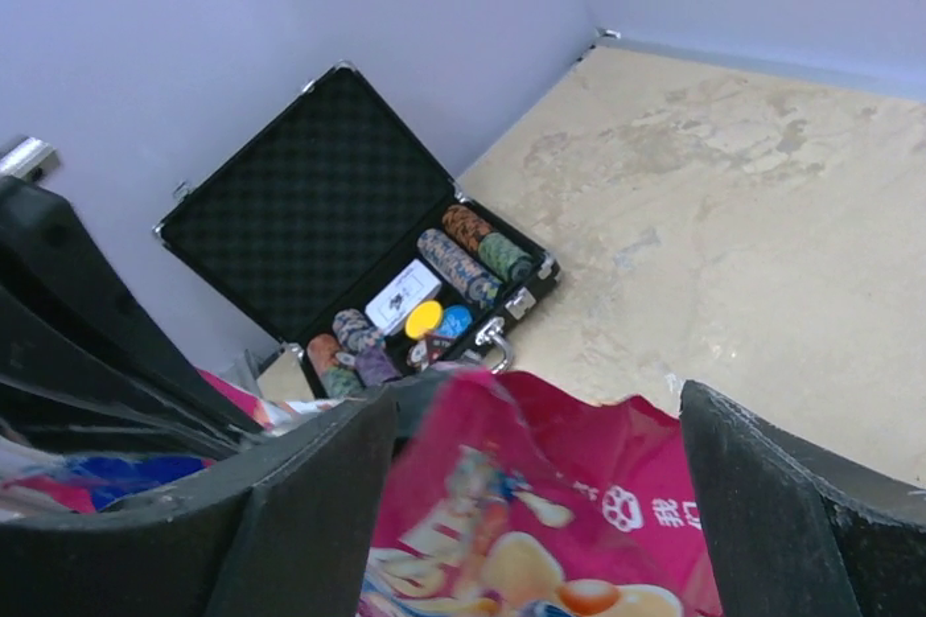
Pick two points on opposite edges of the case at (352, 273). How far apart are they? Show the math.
True size ≈ 30.2 cm
Edges: (284, 345), (449, 174)
Size in pixels = √((449 - 284)² + (345 - 174)²) = 238 px
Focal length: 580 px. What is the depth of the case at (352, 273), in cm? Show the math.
Distance = focal length · true size / size in pixels = 580 · 30.2 / 238 = 73.6 cm
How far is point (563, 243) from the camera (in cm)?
65.5
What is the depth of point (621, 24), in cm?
84.5
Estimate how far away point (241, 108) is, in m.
0.701
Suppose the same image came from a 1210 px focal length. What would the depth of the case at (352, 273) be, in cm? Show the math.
Distance = focal length · true size / size in pixels = 1210 · 30.2 / 238 = 153.5 cm
